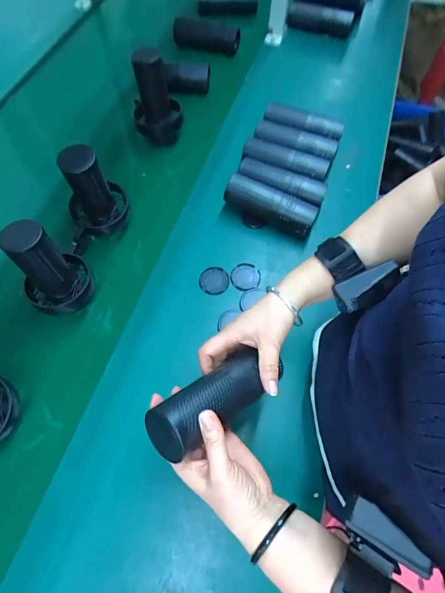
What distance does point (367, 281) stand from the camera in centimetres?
35.6

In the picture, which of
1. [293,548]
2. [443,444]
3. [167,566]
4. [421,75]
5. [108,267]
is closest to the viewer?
[443,444]

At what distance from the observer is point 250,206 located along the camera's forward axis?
2.019ft

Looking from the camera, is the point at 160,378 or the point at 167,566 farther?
the point at 160,378

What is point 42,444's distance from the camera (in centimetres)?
60.5

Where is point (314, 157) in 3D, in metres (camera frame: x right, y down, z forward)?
(0.175, -0.264, 0.656)

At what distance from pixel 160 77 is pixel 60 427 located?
2.221ft

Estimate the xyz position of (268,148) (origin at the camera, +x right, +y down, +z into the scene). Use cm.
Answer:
(8.8, -28.2, 65.6)

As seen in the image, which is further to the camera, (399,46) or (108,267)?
(399,46)

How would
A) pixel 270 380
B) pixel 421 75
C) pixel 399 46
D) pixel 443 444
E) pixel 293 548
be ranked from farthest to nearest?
pixel 421 75 → pixel 399 46 → pixel 270 380 → pixel 293 548 → pixel 443 444

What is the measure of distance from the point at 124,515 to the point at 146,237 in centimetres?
50.3

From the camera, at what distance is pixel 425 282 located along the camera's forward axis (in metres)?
0.211

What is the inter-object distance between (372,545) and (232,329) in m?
0.229

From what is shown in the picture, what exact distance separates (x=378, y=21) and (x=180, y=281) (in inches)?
43.85

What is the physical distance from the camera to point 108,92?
1198 mm

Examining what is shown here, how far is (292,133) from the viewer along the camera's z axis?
0.678 metres

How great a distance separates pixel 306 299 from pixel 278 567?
248 mm

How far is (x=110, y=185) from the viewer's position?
23.75 inches

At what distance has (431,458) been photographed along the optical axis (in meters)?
0.175

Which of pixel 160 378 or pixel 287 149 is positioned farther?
pixel 287 149

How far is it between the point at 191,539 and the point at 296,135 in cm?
68.9

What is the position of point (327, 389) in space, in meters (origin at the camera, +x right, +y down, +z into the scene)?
(0.119, 0.106, 0.391)

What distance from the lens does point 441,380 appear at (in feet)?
0.592
